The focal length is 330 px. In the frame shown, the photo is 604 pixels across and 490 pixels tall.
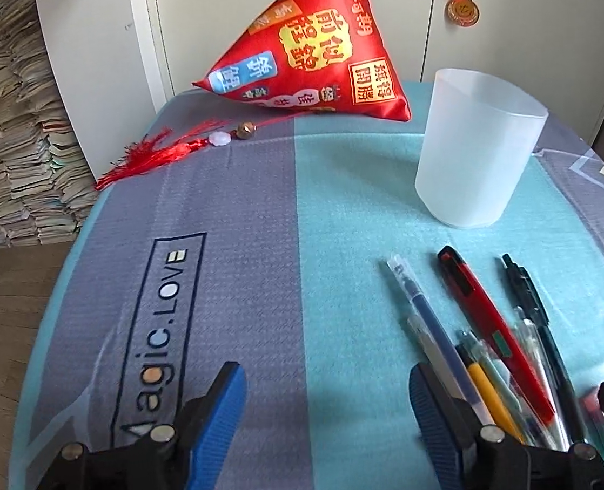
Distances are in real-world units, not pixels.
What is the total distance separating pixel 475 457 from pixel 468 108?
0.558 feet

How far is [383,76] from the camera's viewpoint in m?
0.29

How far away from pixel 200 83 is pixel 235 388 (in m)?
0.25

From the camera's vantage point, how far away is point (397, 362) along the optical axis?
0.499 feet

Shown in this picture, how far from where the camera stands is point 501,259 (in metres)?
0.20

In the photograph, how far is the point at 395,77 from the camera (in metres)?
0.30

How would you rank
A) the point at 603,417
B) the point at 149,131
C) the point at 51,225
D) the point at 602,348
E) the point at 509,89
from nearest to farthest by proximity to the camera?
the point at 603,417 < the point at 602,348 < the point at 509,89 < the point at 149,131 < the point at 51,225

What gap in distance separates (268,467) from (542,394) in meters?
0.14

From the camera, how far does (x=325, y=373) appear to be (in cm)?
15.1

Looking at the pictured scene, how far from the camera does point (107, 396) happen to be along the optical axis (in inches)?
5.56

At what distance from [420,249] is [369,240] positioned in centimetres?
3.4

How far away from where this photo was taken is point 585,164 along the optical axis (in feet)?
0.93

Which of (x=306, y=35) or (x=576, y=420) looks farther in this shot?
(x=306, y=35)

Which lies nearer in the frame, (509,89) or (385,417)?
(385,417)

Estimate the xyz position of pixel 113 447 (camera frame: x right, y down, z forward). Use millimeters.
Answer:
(-98, 96, 123)

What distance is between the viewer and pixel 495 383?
13.0 cm

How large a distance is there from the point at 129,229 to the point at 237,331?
0.416 feet

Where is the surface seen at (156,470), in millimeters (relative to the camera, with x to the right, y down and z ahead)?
(-35, 50, 57)

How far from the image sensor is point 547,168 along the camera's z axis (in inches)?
10.70

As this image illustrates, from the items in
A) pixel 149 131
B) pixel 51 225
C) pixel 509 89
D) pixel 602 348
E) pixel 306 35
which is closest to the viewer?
pixel 602 348

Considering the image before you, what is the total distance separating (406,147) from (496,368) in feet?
0.69

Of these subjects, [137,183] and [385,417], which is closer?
[385,417]

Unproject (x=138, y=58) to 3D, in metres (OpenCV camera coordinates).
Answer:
(-0.320, -0.367, 0.509)
